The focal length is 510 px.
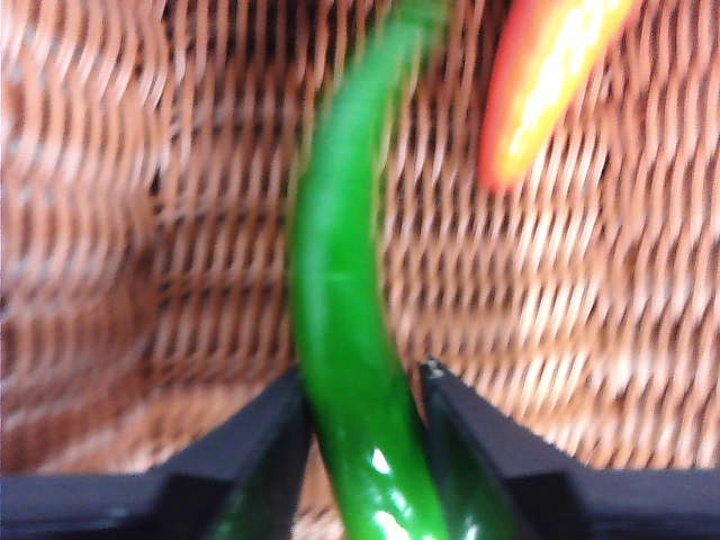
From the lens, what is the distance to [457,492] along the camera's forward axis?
4.02 inches

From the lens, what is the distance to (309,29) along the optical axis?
0.499ft

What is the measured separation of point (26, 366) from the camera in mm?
106

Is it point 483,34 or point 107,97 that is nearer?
point 107,97

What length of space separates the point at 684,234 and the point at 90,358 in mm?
175

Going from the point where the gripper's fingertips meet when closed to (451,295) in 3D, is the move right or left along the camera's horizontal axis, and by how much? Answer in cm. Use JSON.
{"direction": "right", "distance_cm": 2.6}

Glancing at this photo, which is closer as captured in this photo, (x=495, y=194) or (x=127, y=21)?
(x=127, y=21)

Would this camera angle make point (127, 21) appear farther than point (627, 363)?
No

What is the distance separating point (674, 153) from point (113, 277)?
0.554ft

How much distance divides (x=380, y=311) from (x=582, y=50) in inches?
3.56

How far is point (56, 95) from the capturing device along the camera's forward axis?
11.1 cm

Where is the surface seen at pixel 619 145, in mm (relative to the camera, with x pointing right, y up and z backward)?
(82, 41, -168)

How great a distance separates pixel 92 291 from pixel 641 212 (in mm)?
162

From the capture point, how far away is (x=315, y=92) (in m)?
0.152

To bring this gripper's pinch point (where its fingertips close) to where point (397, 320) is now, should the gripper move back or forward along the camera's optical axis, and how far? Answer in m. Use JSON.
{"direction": "forward", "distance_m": 0.026}

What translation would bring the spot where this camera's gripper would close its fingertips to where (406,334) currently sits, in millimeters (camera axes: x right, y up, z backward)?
(12, 7, -26)

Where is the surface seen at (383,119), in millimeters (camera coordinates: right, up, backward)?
(4, 39, -132)

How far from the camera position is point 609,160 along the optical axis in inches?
6.62

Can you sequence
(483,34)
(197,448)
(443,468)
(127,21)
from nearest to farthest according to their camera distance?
(197,448) → (443,468) → (127,21) → (483,34)

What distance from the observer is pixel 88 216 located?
4.80 inches

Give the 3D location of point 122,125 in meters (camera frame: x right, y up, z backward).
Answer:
(-0.064, 0.038, -0.133)

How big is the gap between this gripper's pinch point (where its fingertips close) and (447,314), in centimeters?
4.0

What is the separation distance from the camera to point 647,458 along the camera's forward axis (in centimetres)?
16.7

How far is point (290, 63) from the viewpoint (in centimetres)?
15.1

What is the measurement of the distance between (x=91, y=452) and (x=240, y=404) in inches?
1.96

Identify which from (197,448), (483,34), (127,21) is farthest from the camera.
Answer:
(483,34)

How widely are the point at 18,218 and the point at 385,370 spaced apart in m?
0.080
